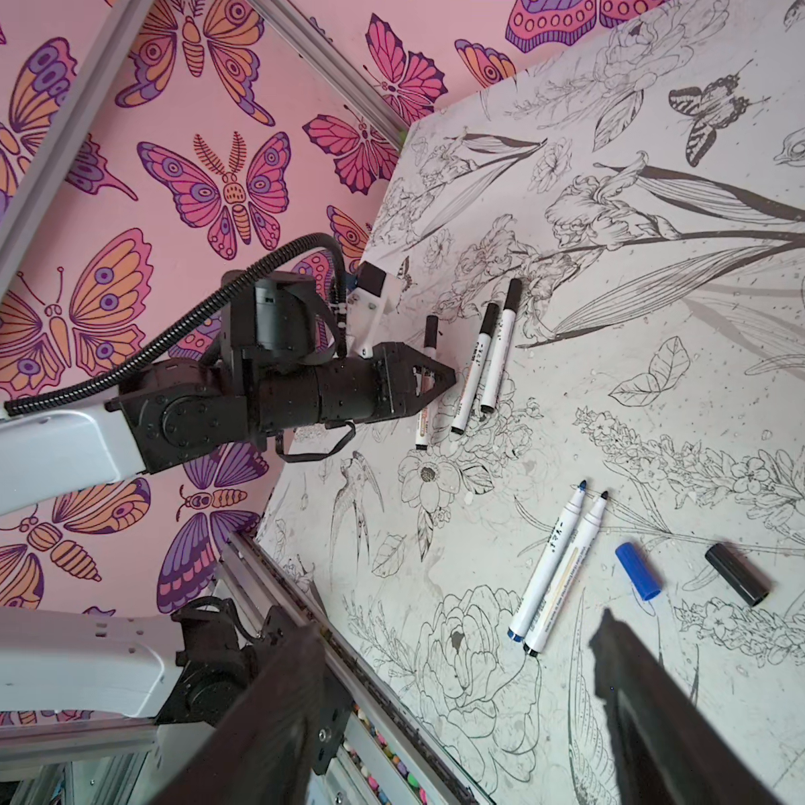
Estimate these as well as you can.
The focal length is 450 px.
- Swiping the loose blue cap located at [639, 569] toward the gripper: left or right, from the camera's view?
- Left
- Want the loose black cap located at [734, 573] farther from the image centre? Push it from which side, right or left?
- Left
